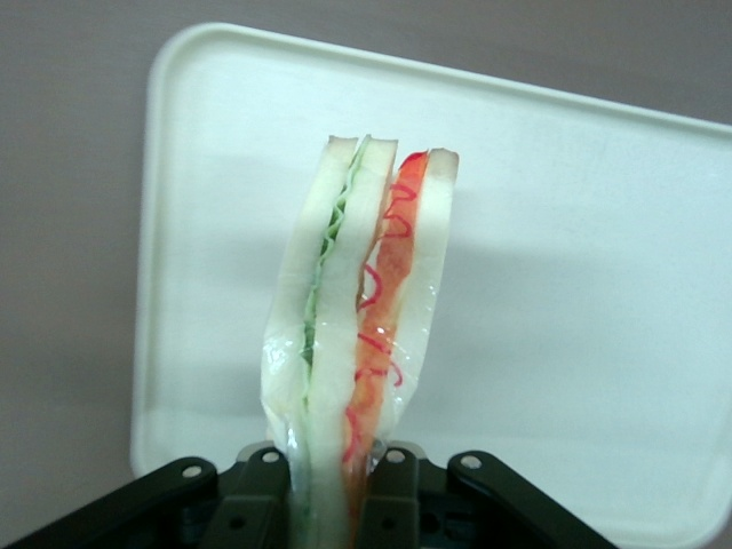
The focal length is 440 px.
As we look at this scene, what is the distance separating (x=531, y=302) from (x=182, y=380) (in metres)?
0.206

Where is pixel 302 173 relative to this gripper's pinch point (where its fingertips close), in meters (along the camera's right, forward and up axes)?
(-0.022, 0.066, 0.108)

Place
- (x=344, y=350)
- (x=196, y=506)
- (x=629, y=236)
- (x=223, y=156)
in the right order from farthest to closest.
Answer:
(x=629, y=236) > (x=223, y=156) > (x=344, y=350) > (x=196, y=506)

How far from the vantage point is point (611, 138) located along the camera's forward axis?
0.236m

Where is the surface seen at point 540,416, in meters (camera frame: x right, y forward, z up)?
(0.106, 0.273, -0.084)

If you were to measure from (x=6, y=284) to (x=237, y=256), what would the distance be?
4.99 inches

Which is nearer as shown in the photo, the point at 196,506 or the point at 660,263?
the point at 196,506

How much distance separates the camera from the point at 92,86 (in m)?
0.217

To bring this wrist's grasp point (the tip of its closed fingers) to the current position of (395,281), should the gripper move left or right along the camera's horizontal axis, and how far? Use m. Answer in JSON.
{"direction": "right", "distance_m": 0.020}

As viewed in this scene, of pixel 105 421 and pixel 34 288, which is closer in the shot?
pixel 34 288

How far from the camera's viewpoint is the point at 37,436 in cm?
26.2

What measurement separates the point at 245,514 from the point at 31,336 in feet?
0.749

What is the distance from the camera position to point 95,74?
0.216m

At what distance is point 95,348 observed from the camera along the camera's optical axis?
0.822 ft

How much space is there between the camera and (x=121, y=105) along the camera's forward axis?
0.220 meters

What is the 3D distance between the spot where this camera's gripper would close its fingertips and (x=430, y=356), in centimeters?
10.7

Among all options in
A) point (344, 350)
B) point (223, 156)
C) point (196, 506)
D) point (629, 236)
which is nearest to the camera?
point (196, 506)

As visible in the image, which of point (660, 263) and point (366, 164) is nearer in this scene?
point (366, 164)

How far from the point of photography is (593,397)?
0.273 m

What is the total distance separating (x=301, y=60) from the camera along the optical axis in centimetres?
21.6

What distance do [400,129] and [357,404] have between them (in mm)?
154

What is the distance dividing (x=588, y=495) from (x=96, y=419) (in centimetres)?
31.3

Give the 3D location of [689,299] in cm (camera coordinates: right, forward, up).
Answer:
(19.0, 26.1, -1.1)

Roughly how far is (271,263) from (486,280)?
12.0cm

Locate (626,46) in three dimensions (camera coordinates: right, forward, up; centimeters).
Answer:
(13.1, 22.5, 12.0)

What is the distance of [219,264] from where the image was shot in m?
0.239

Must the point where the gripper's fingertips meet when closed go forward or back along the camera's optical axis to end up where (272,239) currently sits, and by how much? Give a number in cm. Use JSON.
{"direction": "forward", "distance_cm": 7.4}
